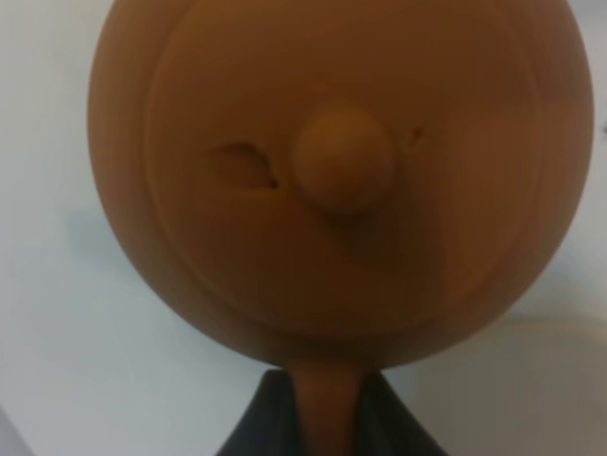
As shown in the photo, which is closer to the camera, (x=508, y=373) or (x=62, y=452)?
(x=508, y=373)

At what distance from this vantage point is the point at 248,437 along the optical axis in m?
0.093

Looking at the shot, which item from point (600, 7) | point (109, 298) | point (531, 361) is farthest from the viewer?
point (109, 298)

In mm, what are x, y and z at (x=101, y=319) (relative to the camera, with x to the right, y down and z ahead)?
(-85, 38, 266)

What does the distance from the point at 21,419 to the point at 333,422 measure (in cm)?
27.1

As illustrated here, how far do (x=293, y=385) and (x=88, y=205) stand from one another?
0.167m

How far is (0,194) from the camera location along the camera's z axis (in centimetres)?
25.8

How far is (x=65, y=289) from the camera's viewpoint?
0.267 metres

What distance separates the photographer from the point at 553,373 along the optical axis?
0.198 metres

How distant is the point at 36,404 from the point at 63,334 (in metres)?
0.053

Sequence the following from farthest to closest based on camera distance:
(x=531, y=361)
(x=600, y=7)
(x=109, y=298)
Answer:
(x=109, y=298), (x=531, y=361), (x=600, y=7)

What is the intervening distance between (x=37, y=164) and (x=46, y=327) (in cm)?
7.9

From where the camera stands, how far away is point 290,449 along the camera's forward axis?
0.095 meters

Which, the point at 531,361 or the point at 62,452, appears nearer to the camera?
the point at 531,361

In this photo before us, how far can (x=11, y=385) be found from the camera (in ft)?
1.010

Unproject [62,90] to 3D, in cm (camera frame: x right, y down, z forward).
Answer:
(-8.6, -4.9, 22.6)

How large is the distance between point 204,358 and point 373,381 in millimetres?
156

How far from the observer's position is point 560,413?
20.3 centimetres

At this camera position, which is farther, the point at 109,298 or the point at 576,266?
the point at 109,298

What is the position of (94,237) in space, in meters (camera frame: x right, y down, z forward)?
(-0.082, 0.004, 0.249)

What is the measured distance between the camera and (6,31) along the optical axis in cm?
22.5

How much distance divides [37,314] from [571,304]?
21.9cm

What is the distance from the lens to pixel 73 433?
30.5 cm
